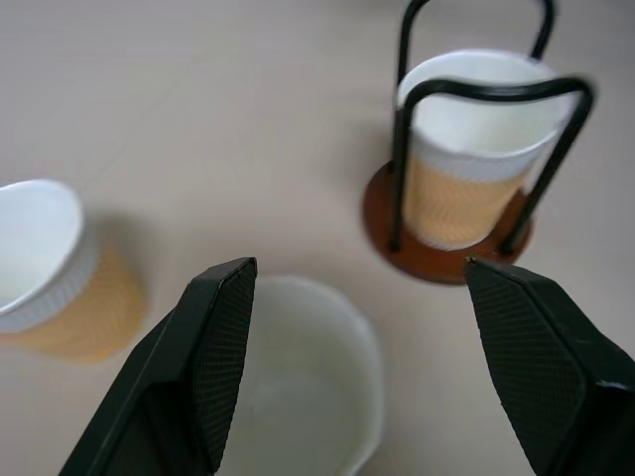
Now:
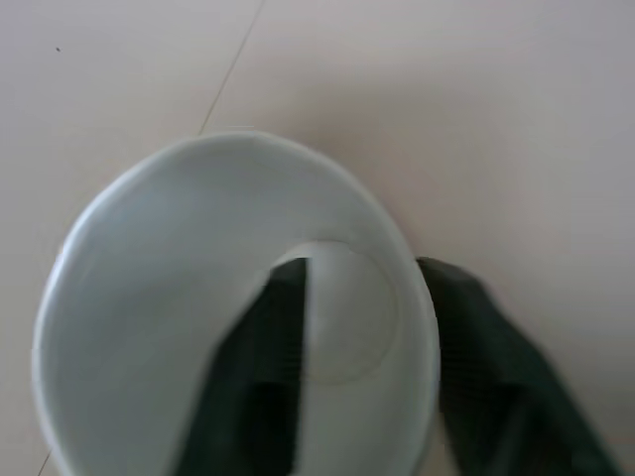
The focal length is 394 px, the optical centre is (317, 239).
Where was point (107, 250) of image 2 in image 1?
out of view
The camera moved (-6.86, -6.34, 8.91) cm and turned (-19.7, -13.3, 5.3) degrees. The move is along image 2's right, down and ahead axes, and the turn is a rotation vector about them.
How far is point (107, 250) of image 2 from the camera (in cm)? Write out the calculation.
Same point in image 1: out of view, so can't triangulate
Estimated depth: about 9.3 cm
